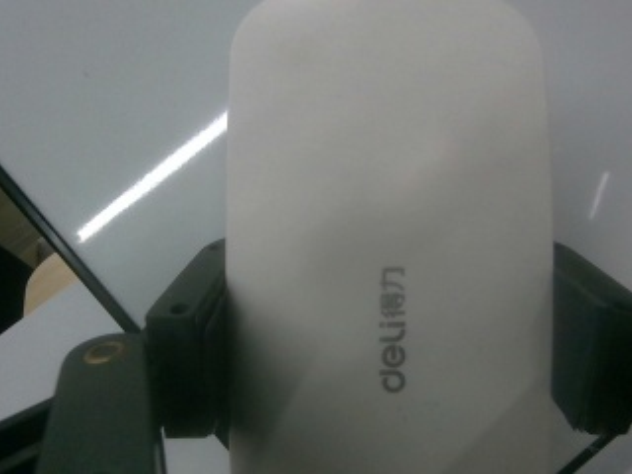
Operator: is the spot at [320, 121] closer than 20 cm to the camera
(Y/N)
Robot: Y.
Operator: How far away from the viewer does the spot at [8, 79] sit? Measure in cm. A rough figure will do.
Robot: ~10 cm.
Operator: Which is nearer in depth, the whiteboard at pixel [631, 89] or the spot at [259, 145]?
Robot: The spot at [259, 145].
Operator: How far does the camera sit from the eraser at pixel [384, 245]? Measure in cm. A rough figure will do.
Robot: ~8 cm.
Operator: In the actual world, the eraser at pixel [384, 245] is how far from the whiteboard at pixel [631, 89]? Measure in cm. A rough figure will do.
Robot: ~9 cm.
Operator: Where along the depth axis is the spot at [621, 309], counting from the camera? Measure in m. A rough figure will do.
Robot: ~0.07 m.
